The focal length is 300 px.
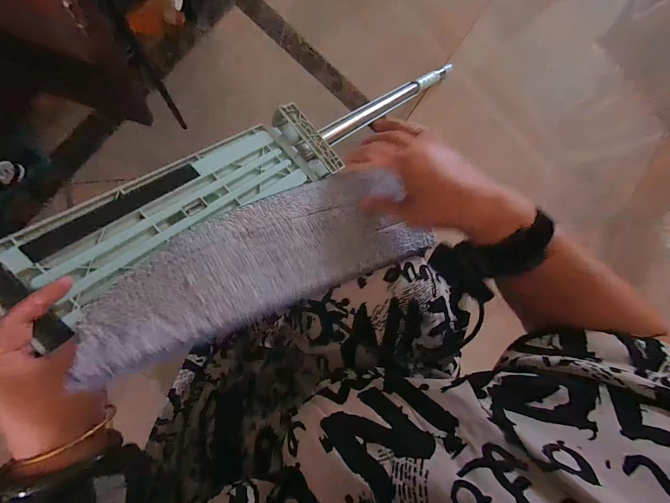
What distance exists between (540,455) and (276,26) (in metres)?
0.876

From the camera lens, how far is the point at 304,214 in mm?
287

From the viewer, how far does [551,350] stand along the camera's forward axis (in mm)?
252

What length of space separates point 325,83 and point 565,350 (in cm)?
74.2

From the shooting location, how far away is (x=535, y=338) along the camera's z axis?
26.3cm

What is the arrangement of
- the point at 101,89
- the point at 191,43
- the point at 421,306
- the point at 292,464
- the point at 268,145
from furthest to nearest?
the point at 191,43
the point at 101,89
the point at 268,145
the point at 421,306
the point at 292,464

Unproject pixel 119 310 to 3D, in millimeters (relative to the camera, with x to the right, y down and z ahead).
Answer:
(-160, 44, 223)

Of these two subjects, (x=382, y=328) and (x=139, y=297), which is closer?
(x=139, y=297)

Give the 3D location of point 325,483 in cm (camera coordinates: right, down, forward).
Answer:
(-0.7, 16.6, 21.6)

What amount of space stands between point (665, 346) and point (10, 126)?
2.912 feet

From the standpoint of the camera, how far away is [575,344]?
0.252m

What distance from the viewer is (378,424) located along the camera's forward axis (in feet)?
0.768

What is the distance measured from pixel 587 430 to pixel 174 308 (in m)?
0.278

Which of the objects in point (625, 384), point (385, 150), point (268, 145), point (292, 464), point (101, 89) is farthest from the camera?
point (101, 89)

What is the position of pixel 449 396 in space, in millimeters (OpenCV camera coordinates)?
(85, 108, 227)

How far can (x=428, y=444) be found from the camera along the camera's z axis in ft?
0.677

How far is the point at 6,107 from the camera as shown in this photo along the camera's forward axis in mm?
486

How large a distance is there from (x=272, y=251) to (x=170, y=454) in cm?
29.4

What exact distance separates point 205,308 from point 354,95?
70.2 cm

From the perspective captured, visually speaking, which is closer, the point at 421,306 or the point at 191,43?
the point at 421,306

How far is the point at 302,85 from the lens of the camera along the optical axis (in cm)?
72.7

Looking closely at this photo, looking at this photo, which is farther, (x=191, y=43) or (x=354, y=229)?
(x=191, y=43)

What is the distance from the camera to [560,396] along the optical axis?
0.206 meters
